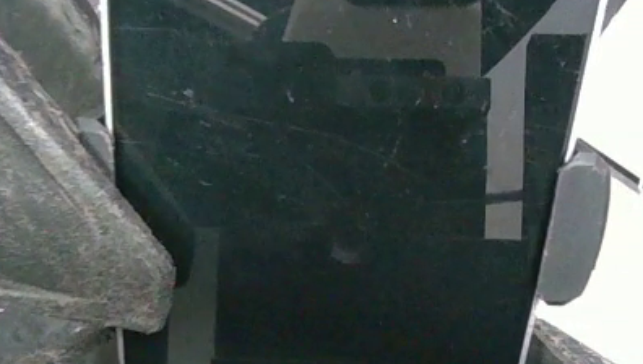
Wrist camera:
point column 632, row 333 vs point column 83, row 147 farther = point column 632, row 333
point column 310, row 356 depth (from camera) (cm) = 12.1
depth at point column 23, row 140 (cm) = 9.9
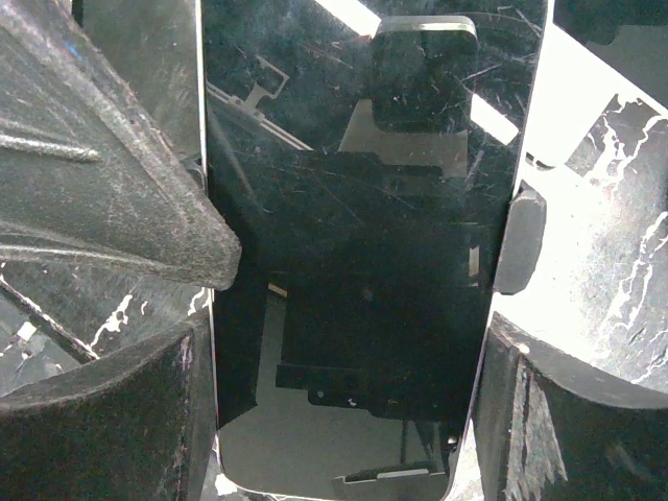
point column 326, row 179 vs point column 19, row 99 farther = point column 326, row 179
point column 284, row 395 depth (from camera) (cm) = 12.3
depth at point column 169, row 168 (cm) = 9.0
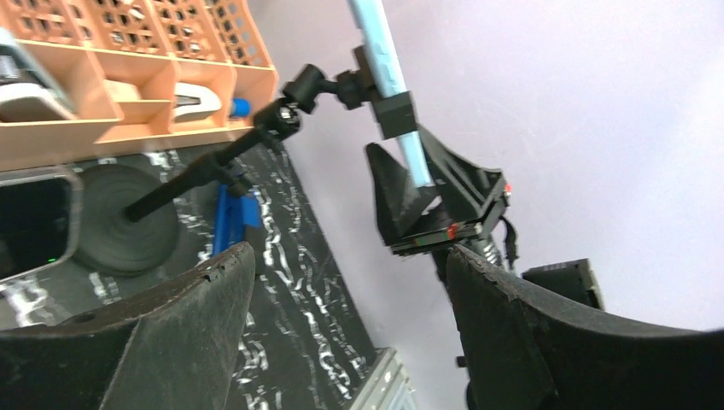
point column 223, row 394 vs point column 231, row 205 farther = point column 231, row 205
point column 538, row 167 depth (from camera) (cm) = 48.6
depth at point column 681, row 312 (cm) = 45.4
